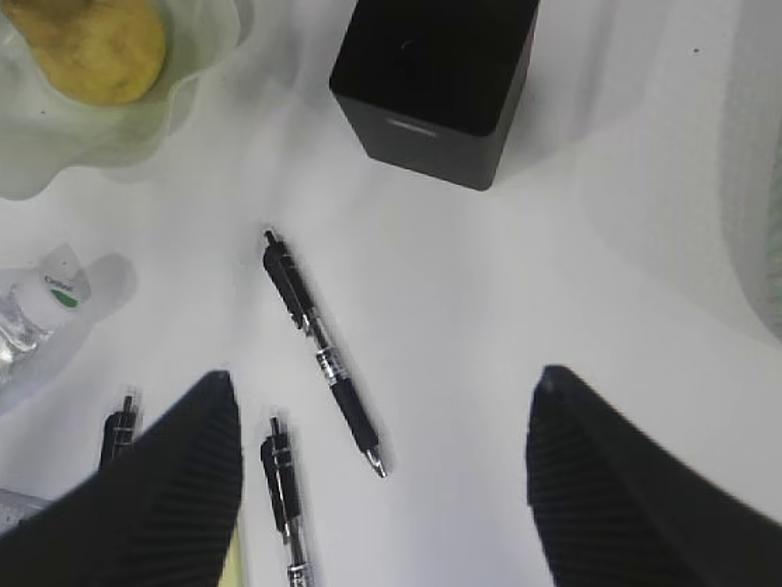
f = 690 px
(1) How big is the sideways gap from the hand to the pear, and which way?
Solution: left 14.5 cm
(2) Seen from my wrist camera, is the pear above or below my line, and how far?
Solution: up 2.1 cm
